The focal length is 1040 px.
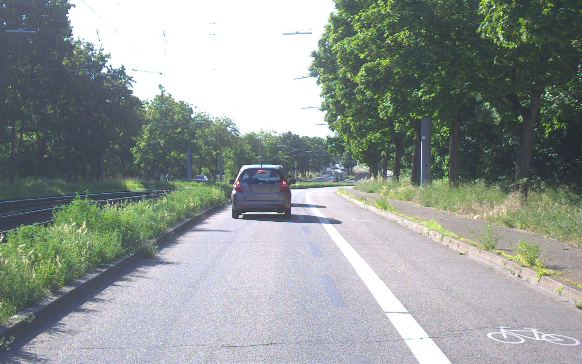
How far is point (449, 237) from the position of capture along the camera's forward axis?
21.5 metres

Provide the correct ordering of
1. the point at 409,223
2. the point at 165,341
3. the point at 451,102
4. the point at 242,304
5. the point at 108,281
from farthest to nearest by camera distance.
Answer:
the point at 451,102 → the point at 409,223 → the point at 108,281 → the point at 242,304 → the point at 165,341

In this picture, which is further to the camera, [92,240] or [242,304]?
[92,240]

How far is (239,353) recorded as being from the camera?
826cm

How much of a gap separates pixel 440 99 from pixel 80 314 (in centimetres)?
2568

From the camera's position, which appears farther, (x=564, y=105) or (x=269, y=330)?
(x=564, y=105)

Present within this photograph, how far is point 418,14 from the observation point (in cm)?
2576

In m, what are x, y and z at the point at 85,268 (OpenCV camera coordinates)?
(-2.41, 1.06, 12.29)

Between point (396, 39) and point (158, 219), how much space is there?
35.7 ft

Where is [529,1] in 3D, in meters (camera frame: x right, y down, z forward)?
(3.53, -2.58, 15.25)

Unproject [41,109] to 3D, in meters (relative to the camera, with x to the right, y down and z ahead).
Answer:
(-15.77, -4.37, 66.14)

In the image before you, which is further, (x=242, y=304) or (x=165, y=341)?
(x=242, y=304)

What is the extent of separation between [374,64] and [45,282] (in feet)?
68.3

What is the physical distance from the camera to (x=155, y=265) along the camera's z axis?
1531cm

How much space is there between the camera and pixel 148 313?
10.4m

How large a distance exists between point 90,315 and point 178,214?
42.7ft

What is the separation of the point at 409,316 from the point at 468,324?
665 mm

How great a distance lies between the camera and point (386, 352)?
27.9 feet

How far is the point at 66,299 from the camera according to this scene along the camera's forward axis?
1045 cm

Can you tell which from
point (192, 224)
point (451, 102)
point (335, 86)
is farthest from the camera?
point (335, 86)

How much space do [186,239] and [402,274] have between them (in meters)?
6.76

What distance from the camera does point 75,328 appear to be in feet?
30.8

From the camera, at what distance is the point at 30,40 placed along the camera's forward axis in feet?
193
